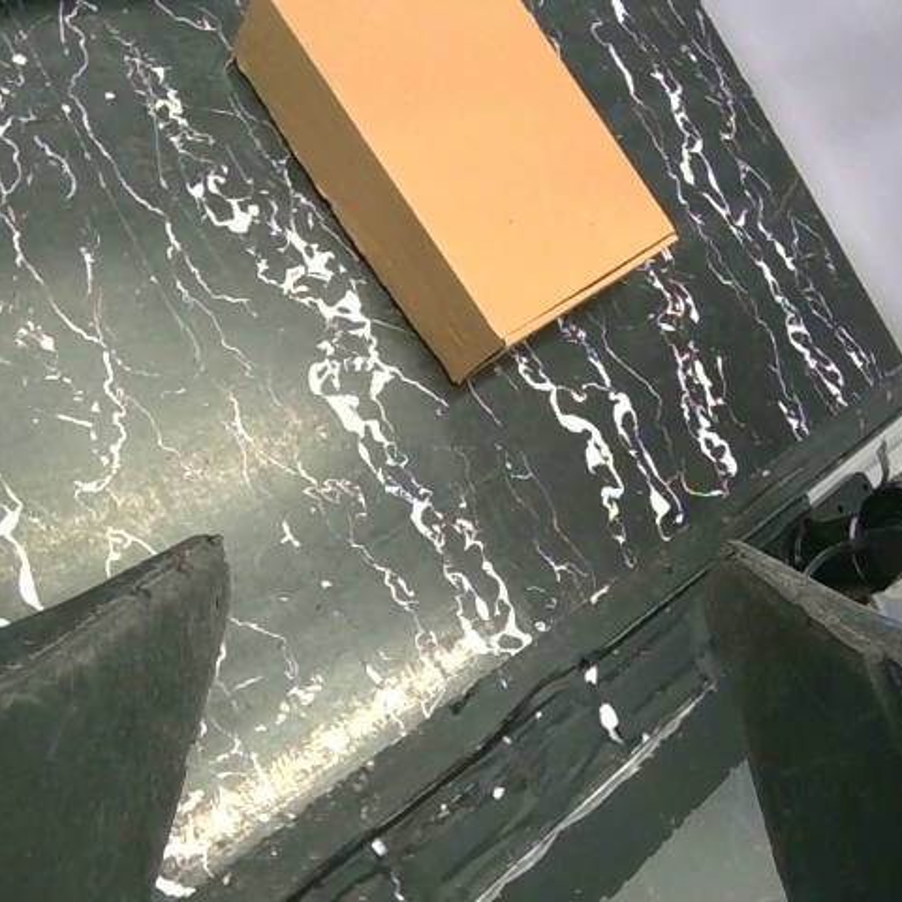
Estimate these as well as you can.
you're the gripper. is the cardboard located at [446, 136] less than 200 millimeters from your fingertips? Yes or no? no
